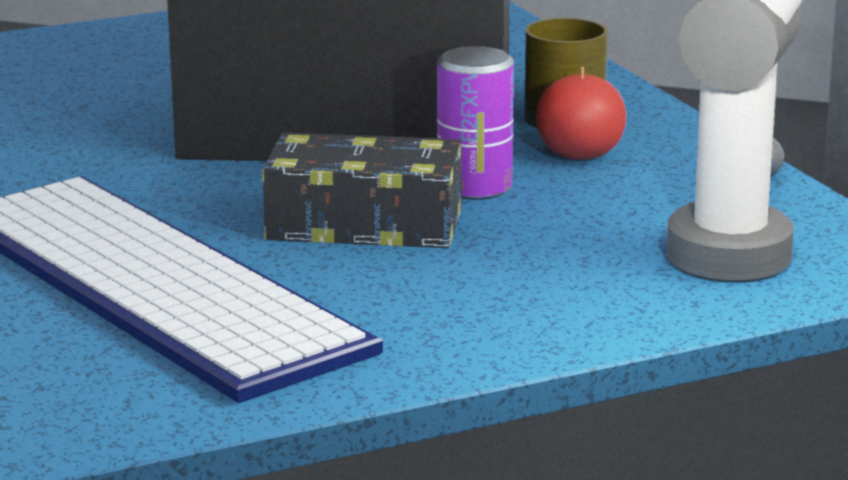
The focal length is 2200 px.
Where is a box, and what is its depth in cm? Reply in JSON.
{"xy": [363, 190], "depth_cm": 180.9}
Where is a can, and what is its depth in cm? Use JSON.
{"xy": [478, 116], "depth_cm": 188.6}
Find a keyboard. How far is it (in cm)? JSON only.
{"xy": [176, 291], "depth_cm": 170.1}
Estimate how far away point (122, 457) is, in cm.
148.9
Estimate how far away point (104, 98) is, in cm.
217.4
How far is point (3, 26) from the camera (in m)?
5.546
